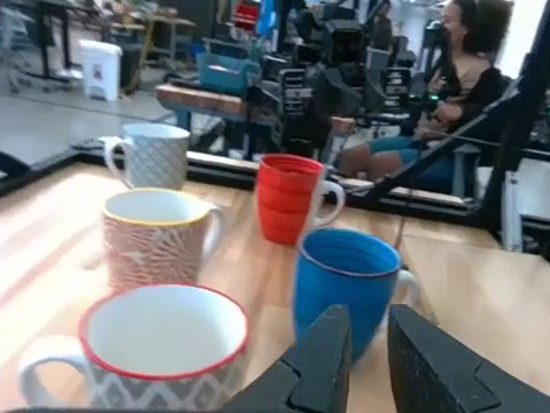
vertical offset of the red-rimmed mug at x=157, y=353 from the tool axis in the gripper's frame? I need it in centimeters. Down 9.0 cm
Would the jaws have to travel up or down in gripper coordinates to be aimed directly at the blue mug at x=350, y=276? Down
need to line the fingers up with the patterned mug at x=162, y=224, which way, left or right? Left
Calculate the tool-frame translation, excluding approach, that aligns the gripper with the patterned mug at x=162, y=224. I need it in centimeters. Left 14.5 cm, then down 4.5 cm
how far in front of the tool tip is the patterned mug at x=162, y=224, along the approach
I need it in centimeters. 23.3 cm
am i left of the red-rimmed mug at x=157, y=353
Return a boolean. False
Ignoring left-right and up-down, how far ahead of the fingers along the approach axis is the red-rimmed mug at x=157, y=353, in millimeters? 123 mm
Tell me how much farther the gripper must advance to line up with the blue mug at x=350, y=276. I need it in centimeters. 20.8 cm
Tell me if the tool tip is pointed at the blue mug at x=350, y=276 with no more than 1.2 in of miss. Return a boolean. False
